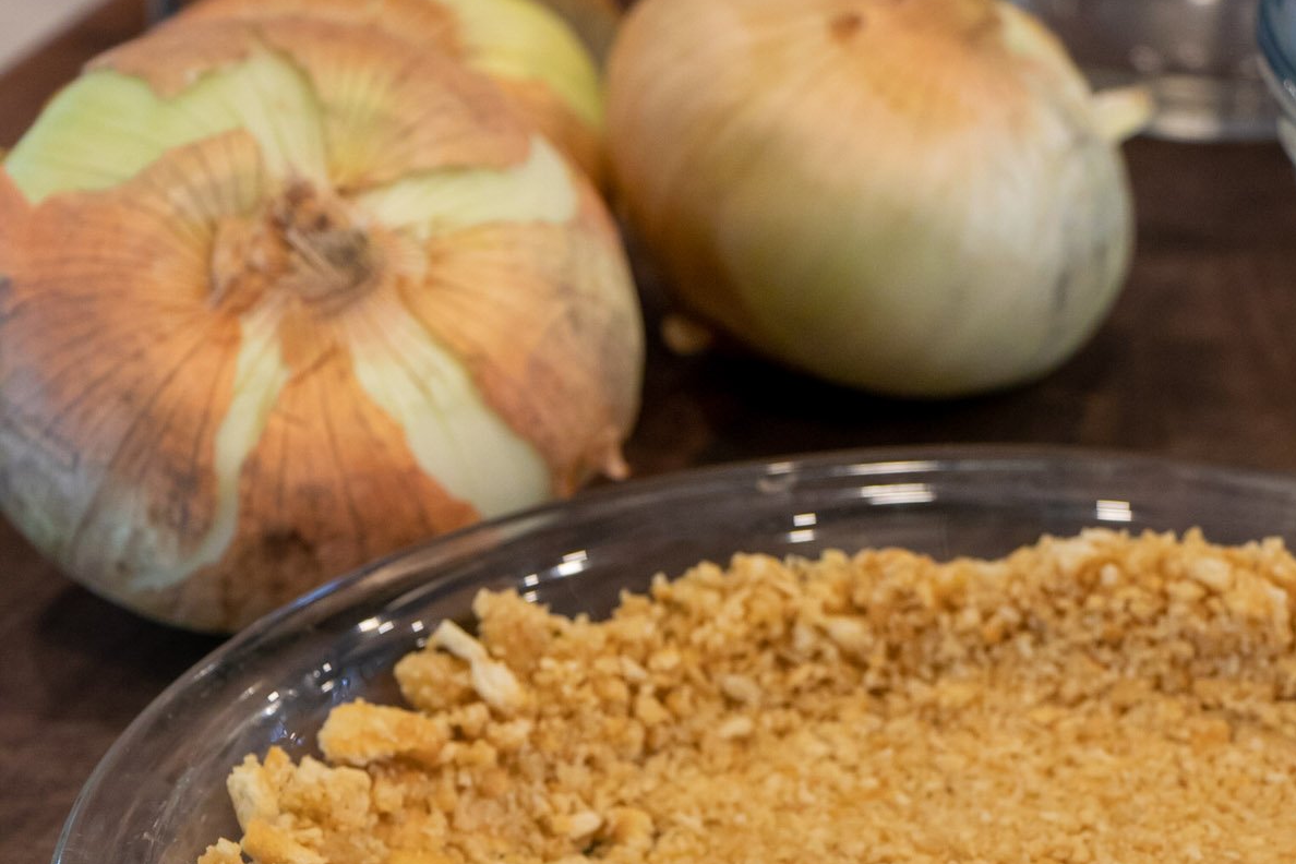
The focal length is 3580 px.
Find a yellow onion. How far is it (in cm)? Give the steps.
Location: (868, 164)
Edge pixels: (620, 33), (1113, 295)
Span in pixels = √((1113 − 620)² + (295 − 33)²) = 558 px
Actual span ≈ 10.2 cm
Distance from the camera = focal length × actual span ÷ span in pixels = 3580 × 10.2 ÷ 558 = 65.4 cm
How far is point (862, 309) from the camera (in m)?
0.651
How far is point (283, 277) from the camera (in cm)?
59.9
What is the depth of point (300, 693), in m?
0.569
